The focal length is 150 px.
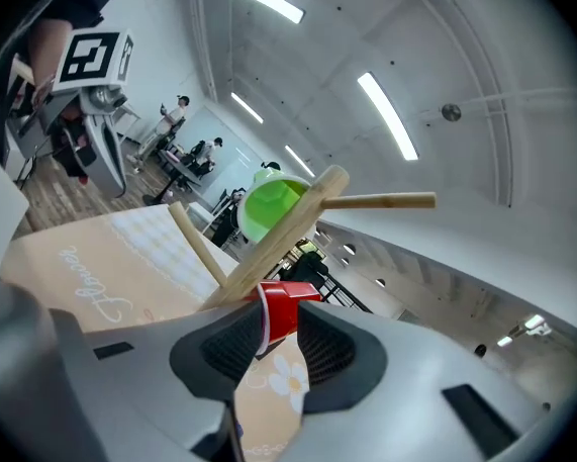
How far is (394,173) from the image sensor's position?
3156 mm

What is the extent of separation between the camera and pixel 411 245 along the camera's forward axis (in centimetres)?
237.6

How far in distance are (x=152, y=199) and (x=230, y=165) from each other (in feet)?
11.709

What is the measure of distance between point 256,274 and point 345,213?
4.577 m

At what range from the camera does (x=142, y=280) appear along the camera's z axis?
0.234 m

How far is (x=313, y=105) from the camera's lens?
3270mm

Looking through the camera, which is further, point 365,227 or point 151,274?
point 365,227

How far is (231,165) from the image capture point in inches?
200.94

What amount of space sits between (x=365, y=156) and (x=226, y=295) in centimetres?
440.9

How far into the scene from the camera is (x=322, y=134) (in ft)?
13.154

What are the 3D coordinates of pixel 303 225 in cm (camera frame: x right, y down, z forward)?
(1.1, -0.4, 11.0)

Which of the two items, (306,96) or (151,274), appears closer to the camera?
(151,274)

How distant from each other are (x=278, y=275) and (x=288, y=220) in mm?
3061

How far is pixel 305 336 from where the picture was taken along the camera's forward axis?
96mm

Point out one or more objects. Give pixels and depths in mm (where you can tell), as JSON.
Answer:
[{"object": "mug tree", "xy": [282, 242], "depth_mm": 108}, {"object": "red cup", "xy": [282, 302]}]

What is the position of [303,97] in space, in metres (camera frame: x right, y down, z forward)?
(0.445, -3.485, 3.212)

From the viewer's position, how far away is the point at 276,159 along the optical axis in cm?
578.0

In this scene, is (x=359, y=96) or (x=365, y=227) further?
(x=365, y=227)
